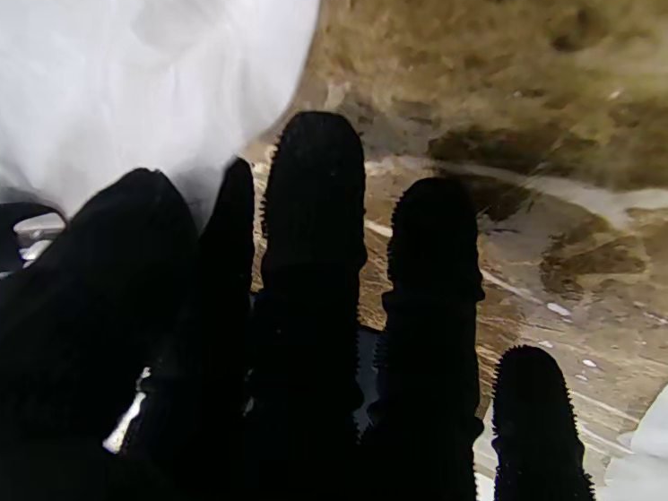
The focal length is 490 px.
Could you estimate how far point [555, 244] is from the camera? About 112 mm
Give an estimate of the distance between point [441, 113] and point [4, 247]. About 134 mm
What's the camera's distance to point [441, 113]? About 93 mm
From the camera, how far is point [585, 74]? About 75 mm
